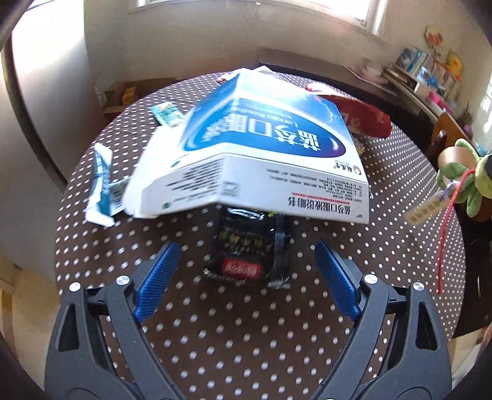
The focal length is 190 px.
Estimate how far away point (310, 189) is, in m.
0.097
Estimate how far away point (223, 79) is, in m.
0.291
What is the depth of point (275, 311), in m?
0.100
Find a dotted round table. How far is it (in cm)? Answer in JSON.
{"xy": [246, 345], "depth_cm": 8.6}
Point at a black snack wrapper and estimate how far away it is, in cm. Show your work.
Pixel: (249, 249)
Edges: (213, 243), (289, 252)
Apparent size = √((289 - 213)² + (252 - 243)²) = 77 px
Real size ≈ 5.1 cm
Depth = focal length · real size / apparent size = 190 · 5.1 / 77 = 12.6 cm
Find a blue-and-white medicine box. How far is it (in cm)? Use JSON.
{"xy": [255, 148], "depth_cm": 9.8}
